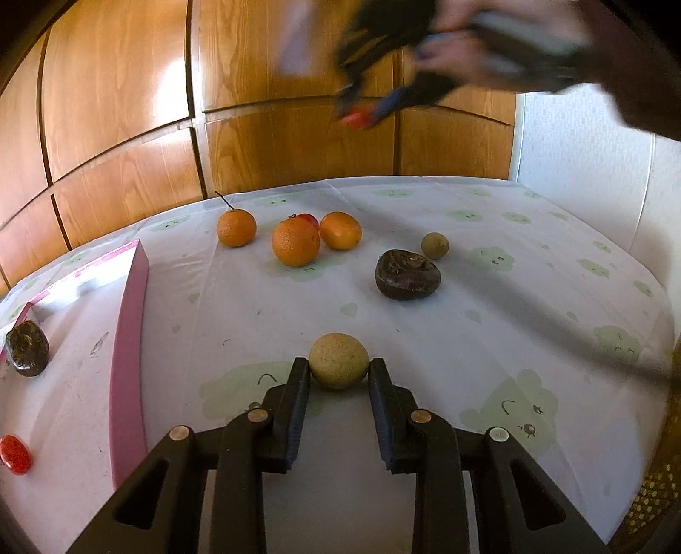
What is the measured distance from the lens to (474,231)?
0.269 metres

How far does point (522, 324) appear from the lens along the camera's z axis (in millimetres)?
148

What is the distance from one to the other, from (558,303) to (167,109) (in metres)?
0.601

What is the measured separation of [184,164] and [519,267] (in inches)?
20.60

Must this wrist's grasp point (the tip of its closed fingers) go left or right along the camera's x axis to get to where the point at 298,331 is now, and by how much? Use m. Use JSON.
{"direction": "left", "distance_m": 0.023}

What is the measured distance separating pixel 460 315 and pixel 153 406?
0.627 feet

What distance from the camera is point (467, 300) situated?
0.171 m

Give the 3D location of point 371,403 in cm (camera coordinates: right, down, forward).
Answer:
(1.4, 4.5, 10.2)

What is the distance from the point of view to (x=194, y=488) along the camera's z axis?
0.047 metres

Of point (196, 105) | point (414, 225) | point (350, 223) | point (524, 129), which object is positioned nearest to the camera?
point (350, 223)

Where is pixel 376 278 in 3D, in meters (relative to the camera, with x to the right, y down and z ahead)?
(0.026, -0.012, 0.178)

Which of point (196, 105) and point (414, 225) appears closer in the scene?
point (414, 225)

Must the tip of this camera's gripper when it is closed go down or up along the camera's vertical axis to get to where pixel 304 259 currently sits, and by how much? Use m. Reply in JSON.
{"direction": "up", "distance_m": 0.064}

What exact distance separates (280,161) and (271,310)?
1.204 feet

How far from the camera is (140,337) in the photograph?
0.467ft

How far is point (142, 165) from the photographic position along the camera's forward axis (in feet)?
1.095

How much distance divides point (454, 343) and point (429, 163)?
50.0 centimetres

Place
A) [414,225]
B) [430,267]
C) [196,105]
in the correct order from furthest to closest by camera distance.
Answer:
[196,105] → [414,225] → [430,267]

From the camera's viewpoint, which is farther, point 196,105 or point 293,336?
point 196,105

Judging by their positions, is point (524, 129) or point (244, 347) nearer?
point (244, 347)

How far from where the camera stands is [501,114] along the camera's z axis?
1.479 feet

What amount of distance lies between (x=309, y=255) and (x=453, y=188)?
1.203 feet

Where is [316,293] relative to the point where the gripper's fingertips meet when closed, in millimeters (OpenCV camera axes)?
(-15, -37, 51)

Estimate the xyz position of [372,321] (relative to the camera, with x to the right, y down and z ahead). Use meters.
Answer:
(0.020, 0.015, 0.158)

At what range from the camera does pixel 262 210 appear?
0.323 metres

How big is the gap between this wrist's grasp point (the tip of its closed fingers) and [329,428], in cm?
3.5

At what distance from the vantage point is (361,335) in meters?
0.148
